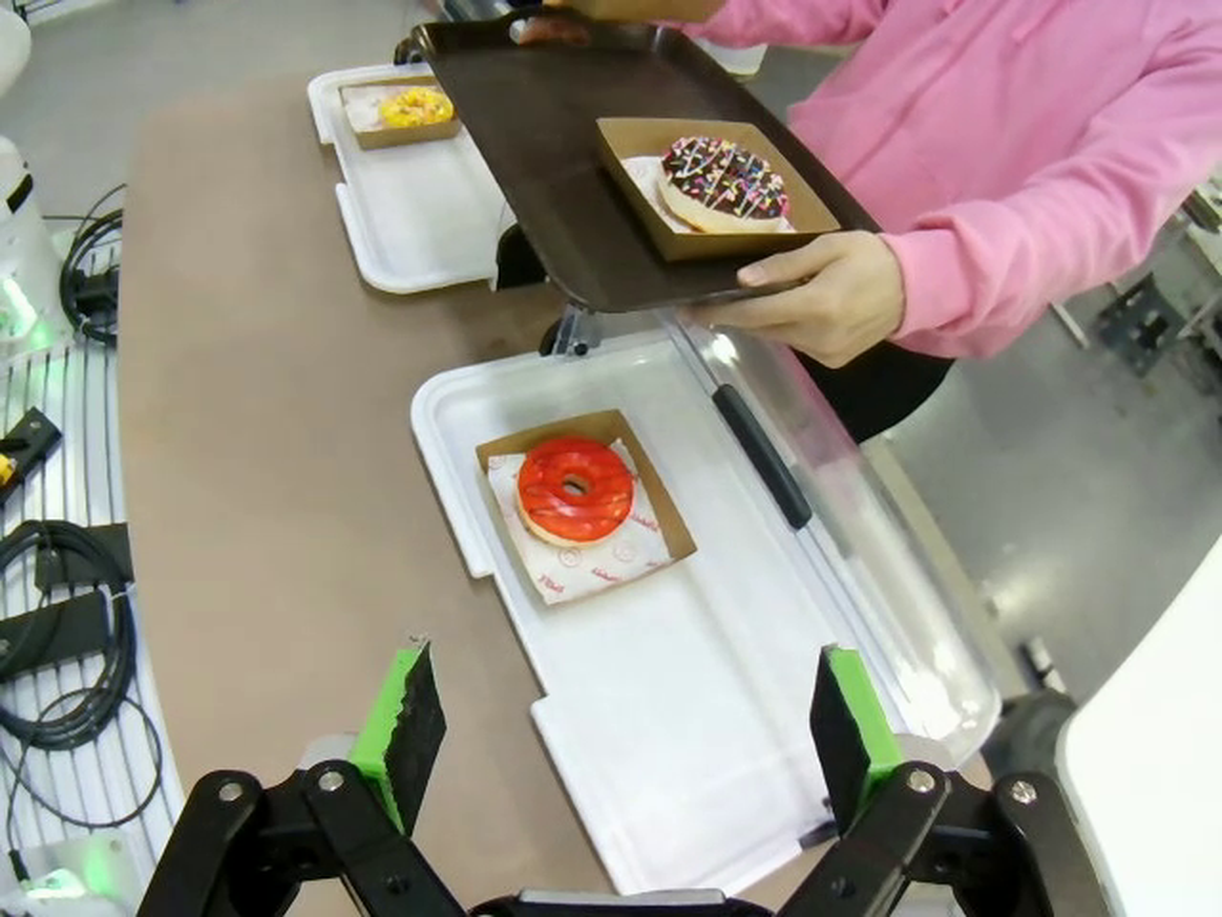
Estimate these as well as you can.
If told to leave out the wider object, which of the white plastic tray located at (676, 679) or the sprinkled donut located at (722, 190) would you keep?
the sprinkled donut
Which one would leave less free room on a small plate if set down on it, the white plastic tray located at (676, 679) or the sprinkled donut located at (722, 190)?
the white plastic tray
